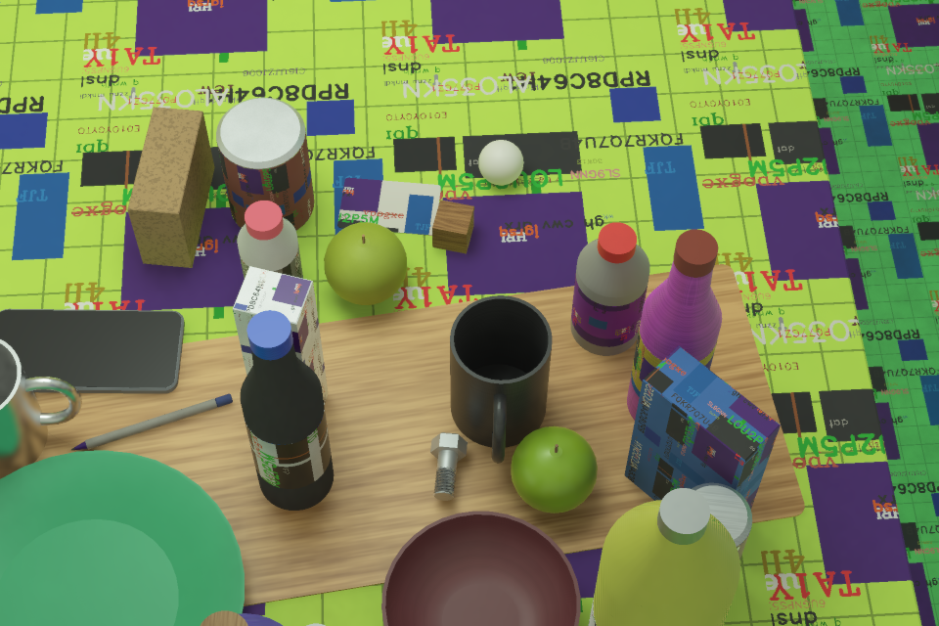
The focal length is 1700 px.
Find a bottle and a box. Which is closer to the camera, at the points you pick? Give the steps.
Bottle: at (666, 566), depth ~ 103.2 cm
Box: at (171, 187), depth ~ 141.0 cm
Depths: 103.2 < 141.0
Answer: bottle
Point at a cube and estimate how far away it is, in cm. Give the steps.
Position in the image: (453, 226)
Edge pixels: (448, 249), (457, 204)
Span in pixels = sqrt((457 - 448)**2 + (249 - 204)**2) = 46 px
Real span ~ 4.0 cm
Distance from the camera = focal length * real span / span in pixels = 1700 * 4.0 / 46 = 147.8 cm
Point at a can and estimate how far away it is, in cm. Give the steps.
Position in the image: (266, 158)
Edge pixels: (222, 171), (308, 160)
Span in pixels = sqrt((308 - 222)**2 + (171 - 160)**2) = 87 px
Real span ~ 7.2 cm
Distance from the camera = focal length * real span / span in pixels = 1700 * 7.2 / 87 = 140.7 cm
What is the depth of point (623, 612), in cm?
106.7
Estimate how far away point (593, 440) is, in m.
1.381
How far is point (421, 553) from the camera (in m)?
1.303
